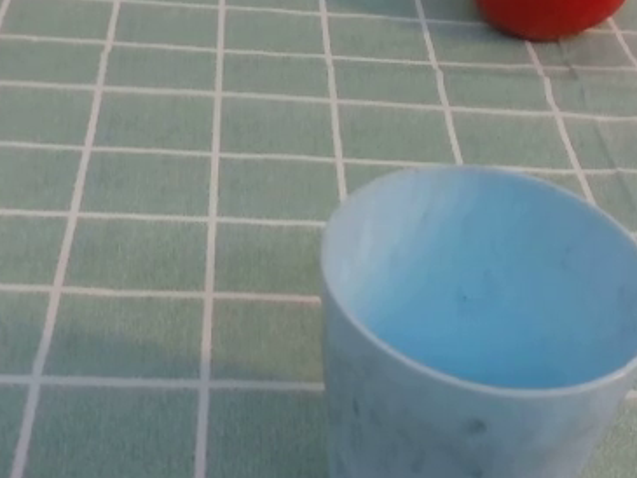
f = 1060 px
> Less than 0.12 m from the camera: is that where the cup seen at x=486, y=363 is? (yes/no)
No
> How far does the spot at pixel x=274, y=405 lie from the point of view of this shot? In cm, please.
30.5 cm
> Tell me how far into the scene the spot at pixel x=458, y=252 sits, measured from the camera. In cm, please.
26.9 cm
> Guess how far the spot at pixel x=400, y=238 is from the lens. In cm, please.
26.2 cm
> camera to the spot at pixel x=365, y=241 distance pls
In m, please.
0.254 m
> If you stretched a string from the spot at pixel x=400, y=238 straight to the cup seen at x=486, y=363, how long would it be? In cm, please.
4.7 cm
